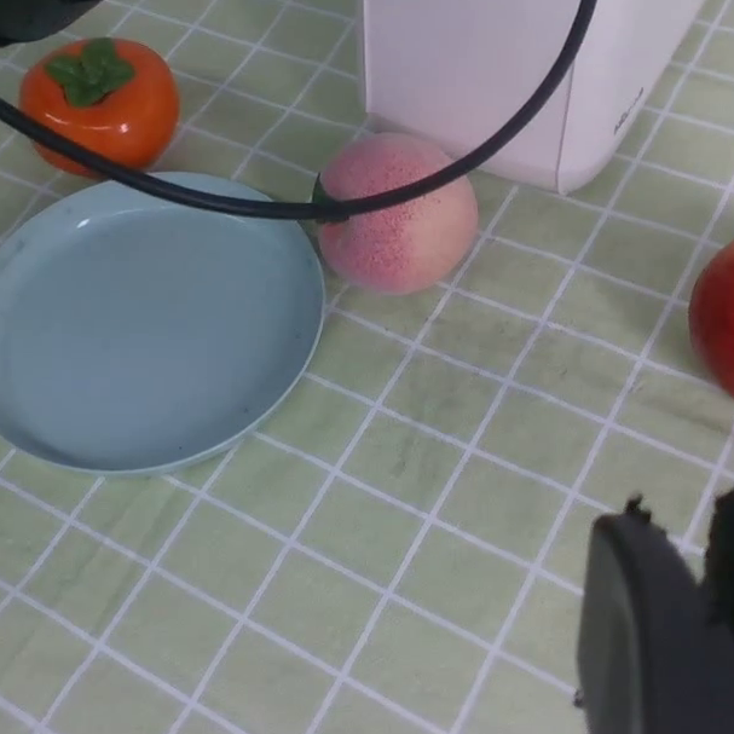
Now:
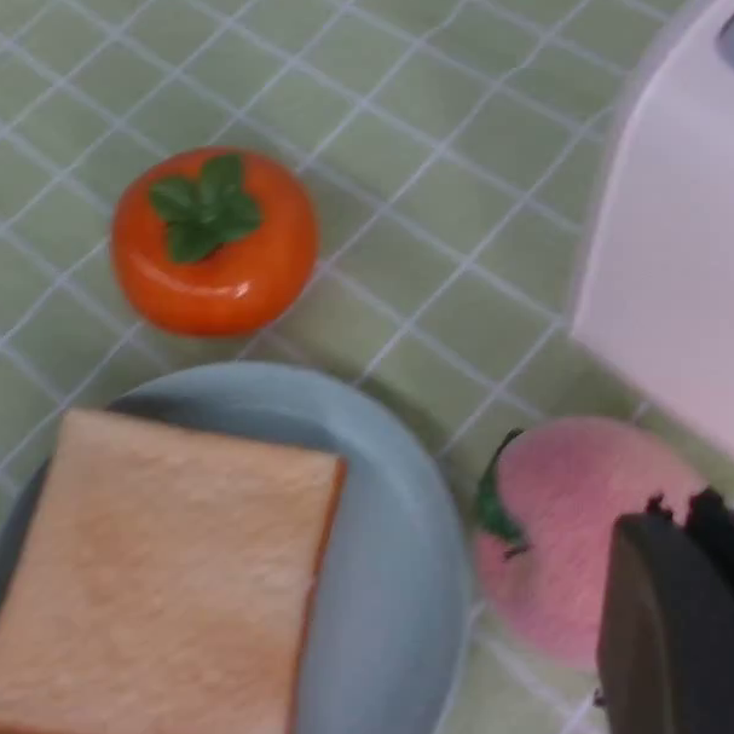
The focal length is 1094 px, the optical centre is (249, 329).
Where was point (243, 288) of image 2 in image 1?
[127, 126]
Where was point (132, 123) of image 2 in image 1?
[18, 61]
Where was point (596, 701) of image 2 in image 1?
[418, 336]
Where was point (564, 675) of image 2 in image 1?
[401, 321]
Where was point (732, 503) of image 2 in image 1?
[489, 213]
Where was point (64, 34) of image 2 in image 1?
out of view
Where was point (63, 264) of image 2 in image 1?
out of view
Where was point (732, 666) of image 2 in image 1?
on the gripper
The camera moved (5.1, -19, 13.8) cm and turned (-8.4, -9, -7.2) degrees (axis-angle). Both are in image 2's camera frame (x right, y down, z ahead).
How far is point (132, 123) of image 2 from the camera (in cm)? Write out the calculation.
In image 1: (18, 61)
Lens distortion: small
Without the rotation = (18, 61) rotated by (8.4, 9, 7.2) degrees = (233, -127)
Parallax in y = -127 - 123 = -250 px
Pixels from centre = -127 - 329 = -456 px
Depth = (focal length × move down - pixels from centre × move ahead) / parallax = (1094 × (-19) - (-456) × 13.8) / (-250) = (-20786 - (-6292.8)) / (-250) = -14493.2 / (-250) = 58.0 cm
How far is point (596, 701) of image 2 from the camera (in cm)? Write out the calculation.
In image 1: (418, 336)
Lens distortion: small
Without the rotation = (418, 336) rotated by (8.4, 9, 7.2) degrees = (610, 205)
Parallax in y = 205 - 701 = -496 px
Pixels from centre = 205 - 329 = -124 px
Depth = (focal length × move down - pixels from centre × move ahead) / parallax = (1094 × (-19) - (-124) × 13.8) / (-496) = (-20786 - (-1711.2)) / (-496) = -19074.8 / (-496) = 38.5 cm
